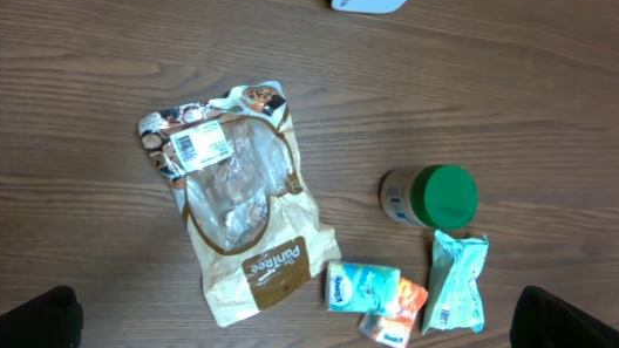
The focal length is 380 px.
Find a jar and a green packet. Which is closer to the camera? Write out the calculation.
Jar: pixel (430, 193), depth ~ 37.4 cm
Green packet: pixel (458, 254), depth ~ 43.4 cm
Compare the depths: 37.4 < 43.4
Closer: jar
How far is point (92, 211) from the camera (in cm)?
36.9
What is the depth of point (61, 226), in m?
0.361
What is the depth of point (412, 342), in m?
0.459
